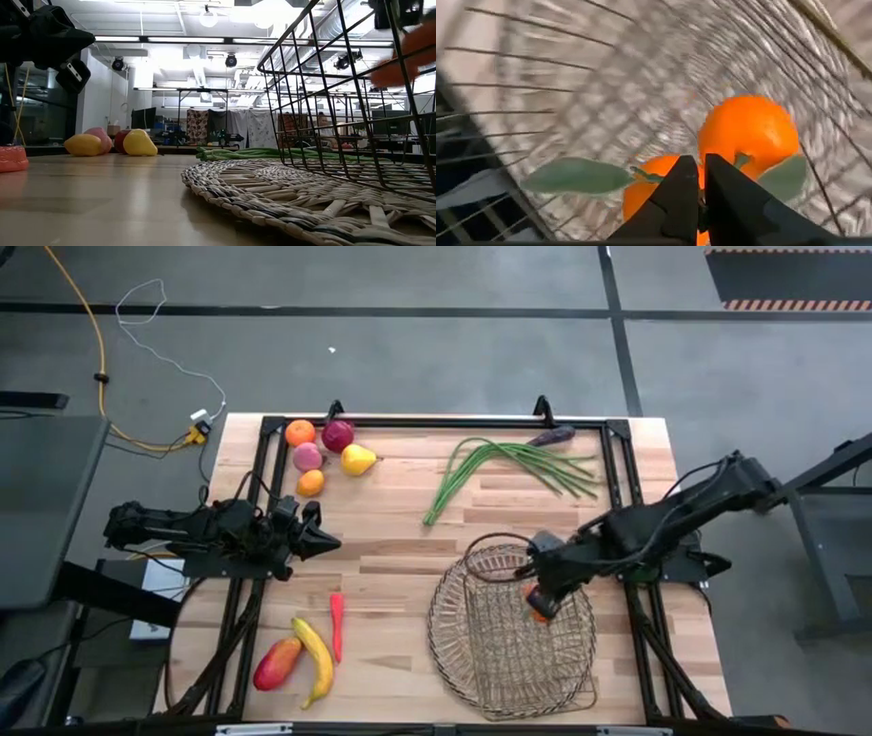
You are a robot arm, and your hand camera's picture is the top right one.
The camera sees the point at (470, 73) at a depth of 0.36 m.
Depth comparison of the point at (693, 8) and the point at (868, 16): the farther is the point at (693, 8).
Ranking the point at (651, 142) and the point at (827, 77) by depth, the farther comes out as the point at (651, 142).
The distance between the camera and the point at (813, 93) comes out to 0.24 m.
The estimated depth of the point at (764, 71) from the camera is 0.25 m.
